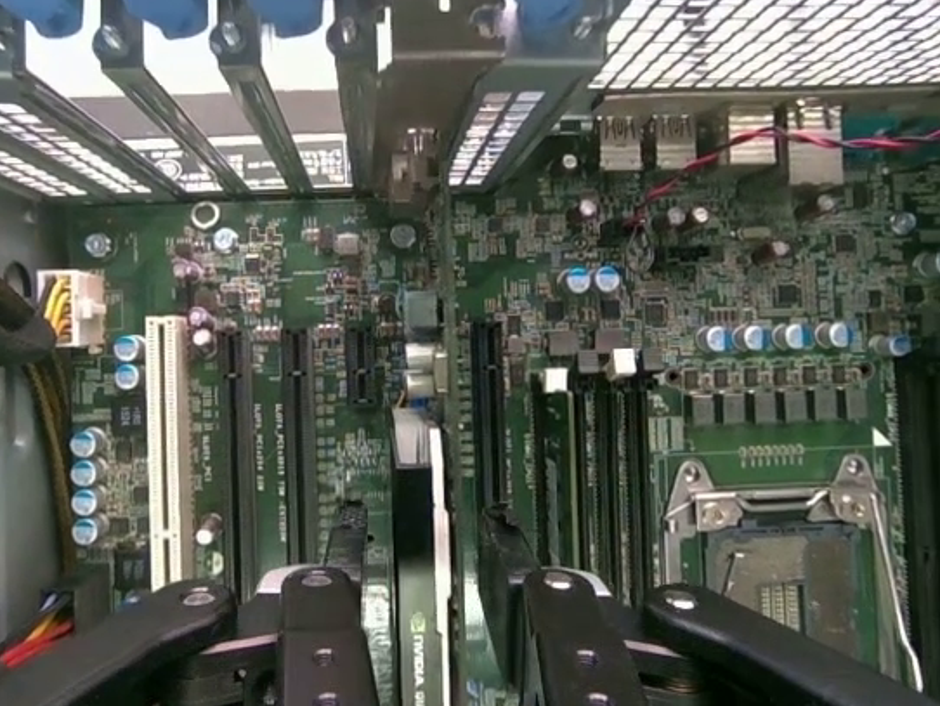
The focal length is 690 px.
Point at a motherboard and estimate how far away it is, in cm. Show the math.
Pixel: (666, 384)
Edge pixels: (78, 429), (897, 415)
Span in the image = sqrt((897 - 78)**2 + (429 - 415)**2) = 819 px
Physical span ~ 27.3 cm
Distance = focal length * physical span / span in the image = 690 * 27.3 / 819 = 23.0 cm
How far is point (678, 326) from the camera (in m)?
0.228
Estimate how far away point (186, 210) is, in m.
0.225
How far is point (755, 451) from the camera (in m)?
0.226
